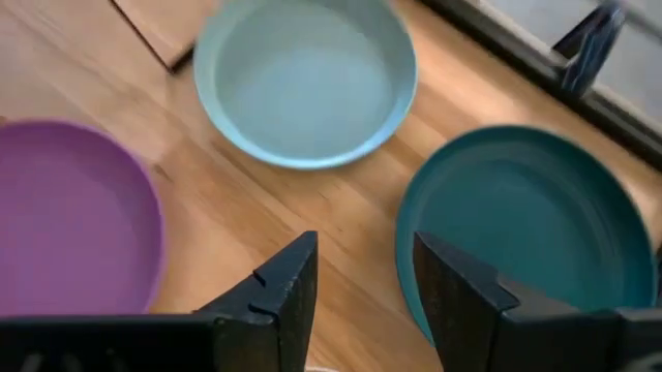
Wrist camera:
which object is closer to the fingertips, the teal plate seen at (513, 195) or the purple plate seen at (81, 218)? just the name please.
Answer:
teal plate
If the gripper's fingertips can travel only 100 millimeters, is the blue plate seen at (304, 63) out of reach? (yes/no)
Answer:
yes
